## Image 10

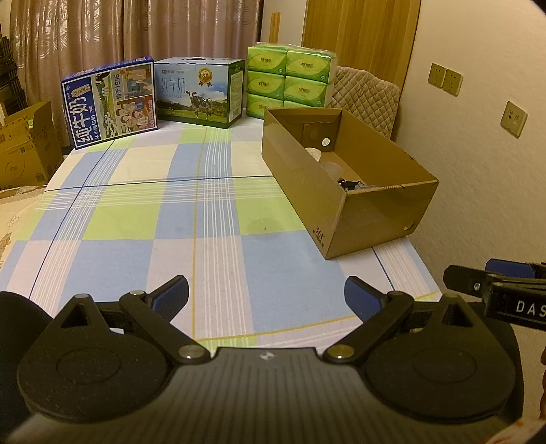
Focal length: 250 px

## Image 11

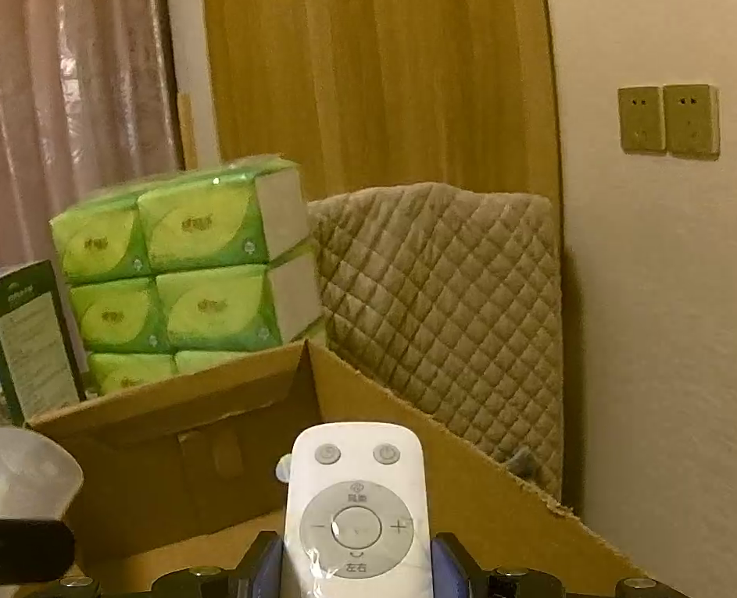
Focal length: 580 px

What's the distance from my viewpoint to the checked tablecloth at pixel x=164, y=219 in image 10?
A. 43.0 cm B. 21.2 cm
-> A
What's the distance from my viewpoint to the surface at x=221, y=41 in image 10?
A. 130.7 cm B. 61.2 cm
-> A
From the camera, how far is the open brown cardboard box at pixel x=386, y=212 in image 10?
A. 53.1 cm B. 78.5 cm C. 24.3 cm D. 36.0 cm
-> D
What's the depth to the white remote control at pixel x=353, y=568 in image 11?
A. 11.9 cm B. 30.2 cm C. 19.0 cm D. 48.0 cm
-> A
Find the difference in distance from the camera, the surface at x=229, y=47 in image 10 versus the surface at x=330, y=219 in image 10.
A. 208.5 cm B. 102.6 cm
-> B
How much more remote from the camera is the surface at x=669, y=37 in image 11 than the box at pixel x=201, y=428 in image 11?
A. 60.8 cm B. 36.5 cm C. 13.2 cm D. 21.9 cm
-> D
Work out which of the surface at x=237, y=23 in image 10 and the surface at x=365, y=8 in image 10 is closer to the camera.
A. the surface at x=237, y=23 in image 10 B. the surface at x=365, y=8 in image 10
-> B
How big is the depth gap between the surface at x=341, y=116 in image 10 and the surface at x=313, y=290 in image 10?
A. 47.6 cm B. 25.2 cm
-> B
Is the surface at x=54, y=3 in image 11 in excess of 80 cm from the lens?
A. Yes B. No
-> A
